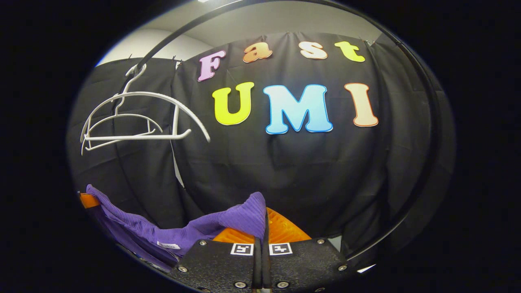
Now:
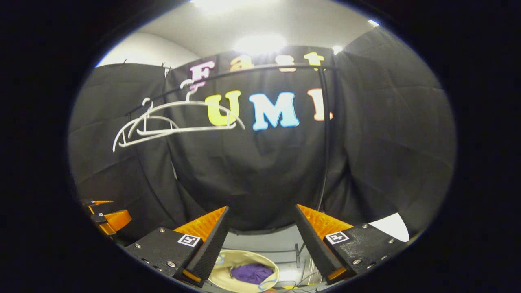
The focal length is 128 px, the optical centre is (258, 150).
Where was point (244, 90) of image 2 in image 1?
[258, 81]
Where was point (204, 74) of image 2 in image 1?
[213, 65]
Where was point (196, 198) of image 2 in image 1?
[200, 205]
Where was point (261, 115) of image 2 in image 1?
[279, 114]
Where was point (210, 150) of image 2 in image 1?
[213, 155]
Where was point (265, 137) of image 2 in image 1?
[283, 145]
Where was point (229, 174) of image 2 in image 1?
[233, 188]
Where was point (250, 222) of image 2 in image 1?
hidden
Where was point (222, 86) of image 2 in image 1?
[233, 77]
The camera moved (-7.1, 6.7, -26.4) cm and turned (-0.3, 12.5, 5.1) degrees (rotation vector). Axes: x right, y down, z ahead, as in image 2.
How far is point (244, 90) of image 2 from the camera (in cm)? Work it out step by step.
Same point in image 1: (258, 81)
Lens distortion: too large to triangulate
Depth by eye ≈ 91.5 cm
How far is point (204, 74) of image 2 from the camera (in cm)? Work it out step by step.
Same point in image 1: (213, 65)
Lens distortion: too large to triangulate
Depth by eye ≈ 93.7 cm
